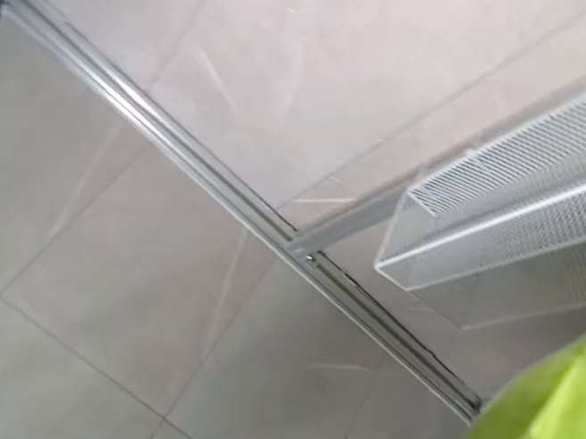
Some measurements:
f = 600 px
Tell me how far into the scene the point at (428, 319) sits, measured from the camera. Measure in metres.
0.974 metres
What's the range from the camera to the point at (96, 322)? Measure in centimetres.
89.0 centimetres
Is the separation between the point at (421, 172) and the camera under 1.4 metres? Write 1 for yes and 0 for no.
1
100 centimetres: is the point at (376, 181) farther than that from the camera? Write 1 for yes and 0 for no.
0
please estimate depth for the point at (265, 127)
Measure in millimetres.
820 millimetres
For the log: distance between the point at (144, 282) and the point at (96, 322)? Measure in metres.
0.071 metres
